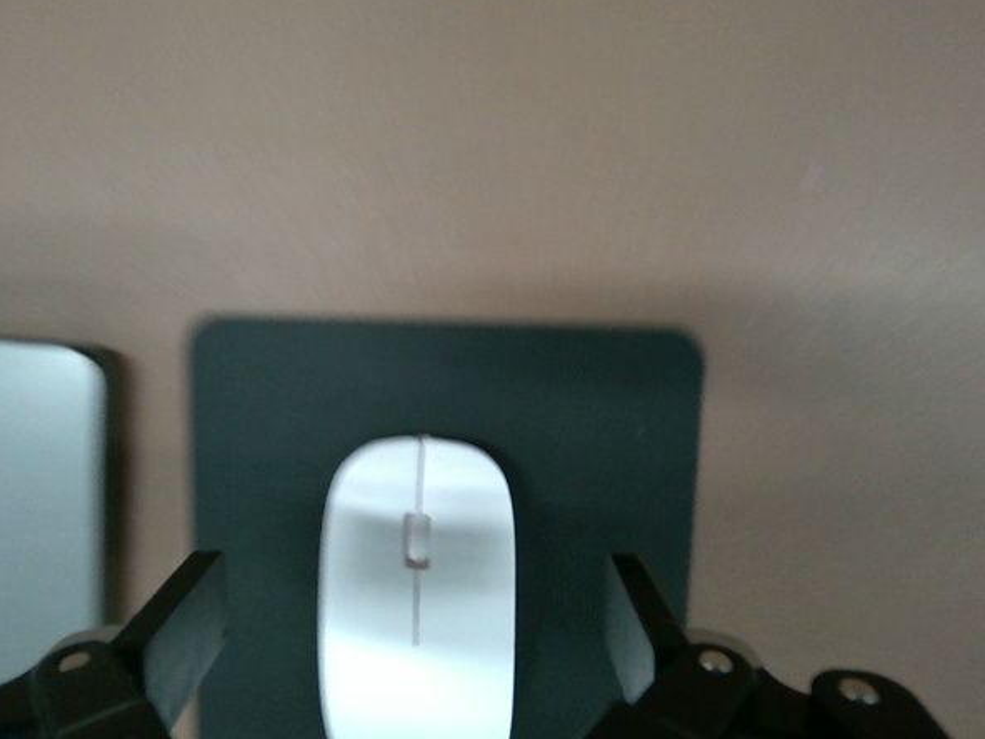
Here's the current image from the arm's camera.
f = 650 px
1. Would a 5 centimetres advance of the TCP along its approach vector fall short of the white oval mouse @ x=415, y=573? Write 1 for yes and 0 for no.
0
